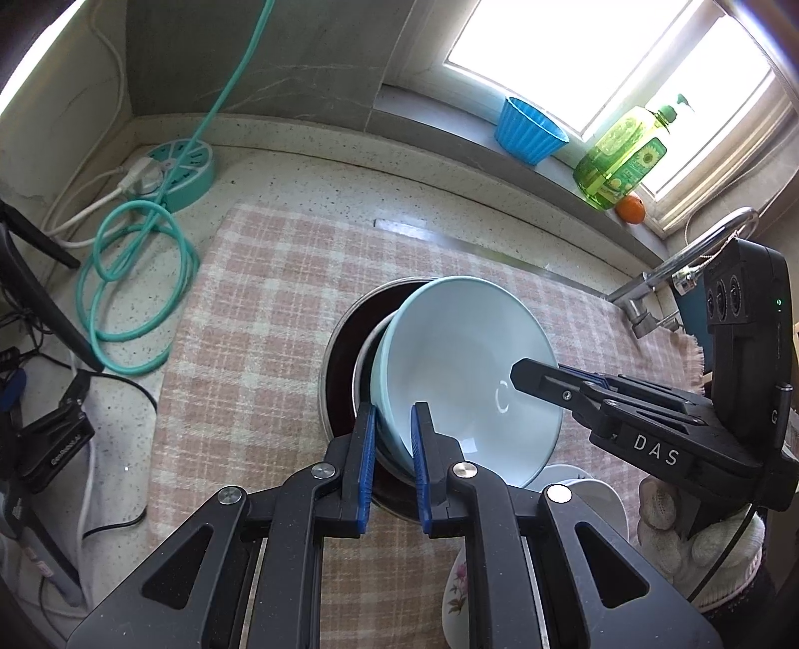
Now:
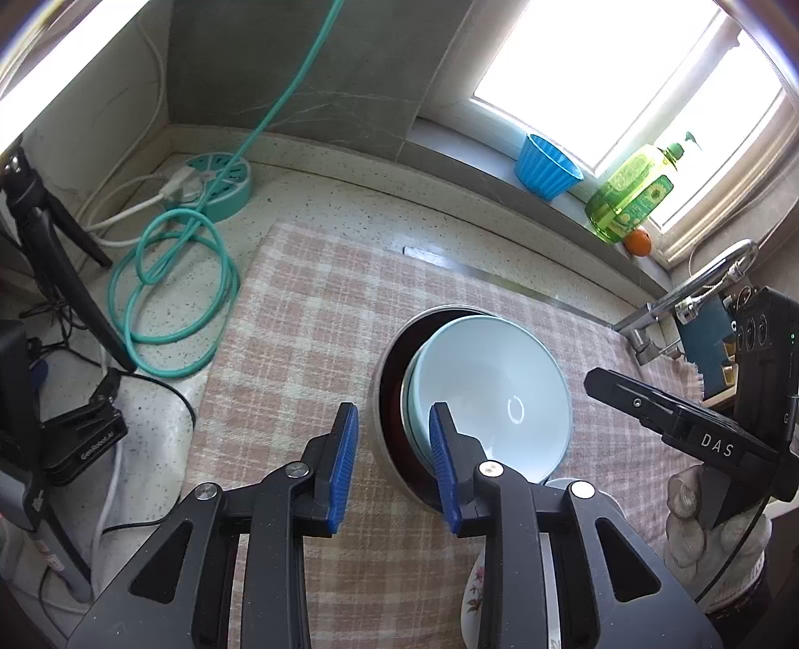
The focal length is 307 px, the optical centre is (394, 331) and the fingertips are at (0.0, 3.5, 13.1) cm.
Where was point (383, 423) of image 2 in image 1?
[330, 409]
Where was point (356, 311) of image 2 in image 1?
[317, 291]
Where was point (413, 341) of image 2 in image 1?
[371, 318]
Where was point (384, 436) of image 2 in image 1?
[332, 425]
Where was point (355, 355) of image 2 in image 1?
[316, 338]
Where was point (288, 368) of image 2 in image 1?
[245, 357]
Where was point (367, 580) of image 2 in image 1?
[340, 579]
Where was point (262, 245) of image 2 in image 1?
[219, 229]
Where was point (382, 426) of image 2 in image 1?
[328, 413]
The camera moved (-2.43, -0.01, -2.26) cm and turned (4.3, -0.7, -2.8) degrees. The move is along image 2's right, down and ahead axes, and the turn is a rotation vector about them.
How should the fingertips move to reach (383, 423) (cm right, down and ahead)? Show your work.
Match in image 1: (330, 409)
Lens distortion: small
Without the rotation = (330, 409) rotated by (-4.3, 0.7, 2.8) degrees = (328, 431)
Parallax in x = 328 - 383 = -55 px
Pixels from centre = 328 - 394 = -66 px
Depth = (focal length * move right - pixels from centre * move ahead) / parallax = (307 * (-2.43) - (-66) * (-2.26)) / (-55) = (-746.01 - 149.16) / (-55) = -895.17 / (-55) = 16.3 cm
Right of the camera = (x - centre x) * depth / focal length = (383 - 394) * 16.3 / 307 = -0.6 cm
Down from the camera = (y - centre y) * depth / focal length = (423 - 331) * 16.3 / 307 = 4.9 cm
From the fingertips = (right, down, depth) - fingertips = (-0.6, 4.9, 16.3) - (0.0, 3.5, 13.1) = (-0.6, 1.4, 3.2) cm
Between the fingers? no
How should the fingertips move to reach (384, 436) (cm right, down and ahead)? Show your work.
Match in image 1: (332, 425)
Lens distortion: small
Without the rotation = (332, 425) rotated by (-4.3, 0.7, 2.8) degrees = (329, 447)
Parallax in x = 329 - 384 = -55 px
Pixels from centre = 329 - 394 = -65 px
Depth = (focal length * move right - pixels from centre * move ahead) / parallax = (307 * (-2.43) - (-65) * (-2.26)) / (-55) = (-746.01 - 146.9) / (-55) = -892.91 / (-55) = 16.2 cm
Right of the camera: about -0.5 cm
Down from the camera: about 5.8 cm
From the fingertips = (right, down, depth) - fingertips = (-0.5, 5.8, 16.2) - (0.0, 3.5, 13.1) = (-0.5, 2.3, 3.1) cm
Between the fingers? no
